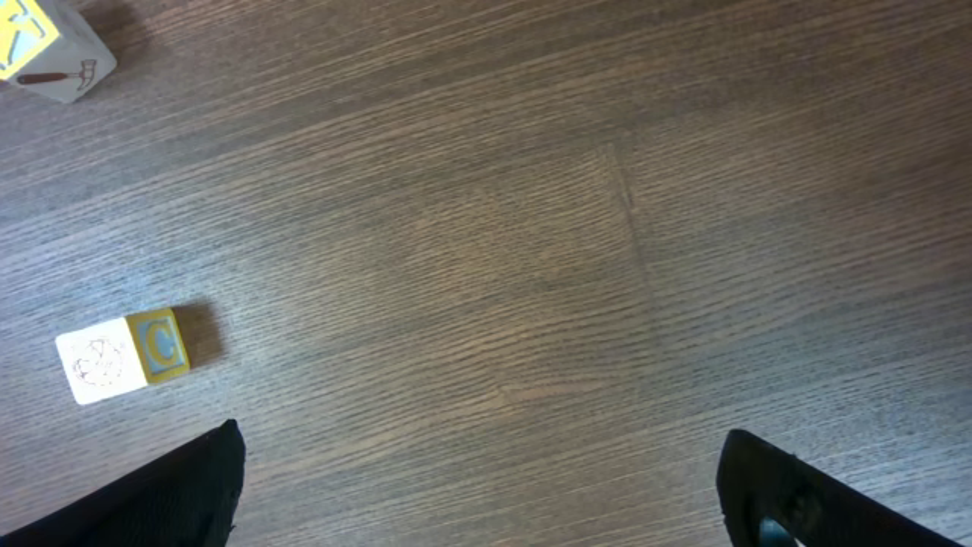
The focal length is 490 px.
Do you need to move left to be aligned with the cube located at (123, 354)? Yes
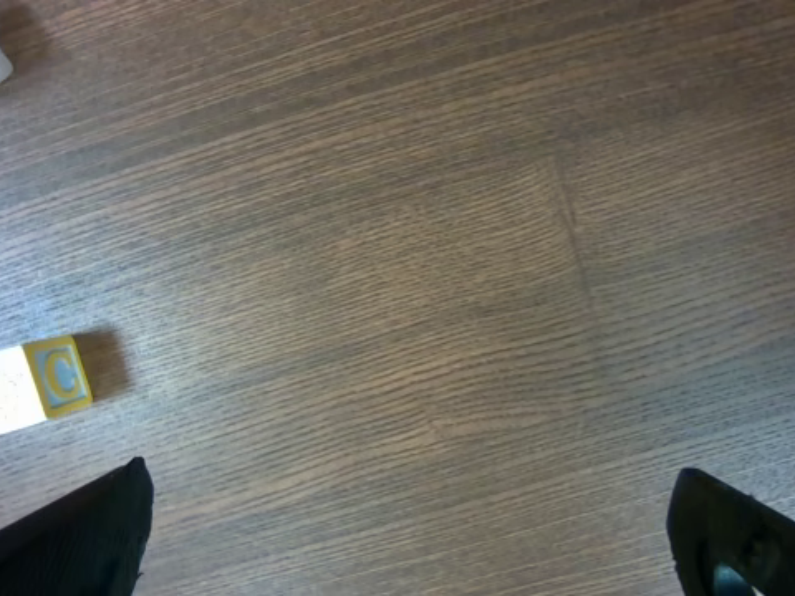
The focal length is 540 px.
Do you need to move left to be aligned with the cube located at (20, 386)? Yes
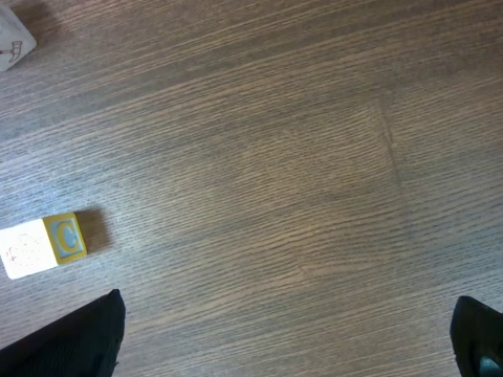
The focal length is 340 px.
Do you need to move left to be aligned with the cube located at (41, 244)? Yes
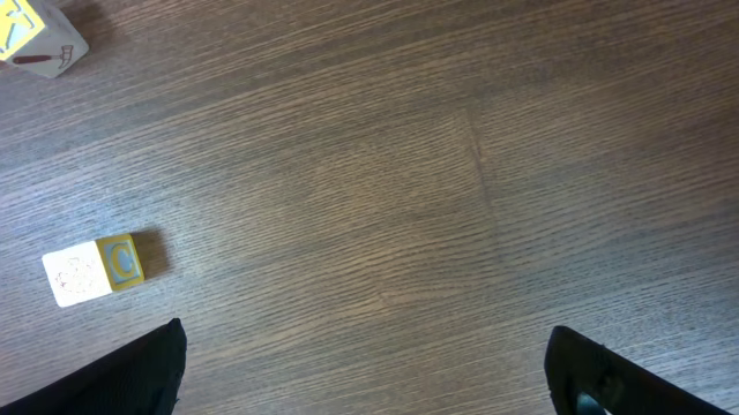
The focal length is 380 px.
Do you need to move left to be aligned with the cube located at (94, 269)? Yes
